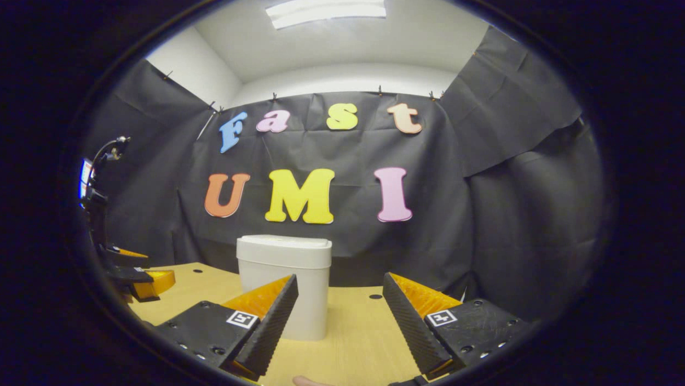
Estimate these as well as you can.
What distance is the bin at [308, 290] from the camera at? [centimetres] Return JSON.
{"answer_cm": 27.3}

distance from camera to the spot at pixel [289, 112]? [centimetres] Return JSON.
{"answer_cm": 105.2}

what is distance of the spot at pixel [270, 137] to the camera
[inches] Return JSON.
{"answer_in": 38.7}

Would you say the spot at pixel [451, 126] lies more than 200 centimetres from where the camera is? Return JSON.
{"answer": false}

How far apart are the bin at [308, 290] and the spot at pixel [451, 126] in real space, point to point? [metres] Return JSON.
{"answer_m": 1.155}

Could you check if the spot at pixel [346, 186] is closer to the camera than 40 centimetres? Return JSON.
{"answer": false}

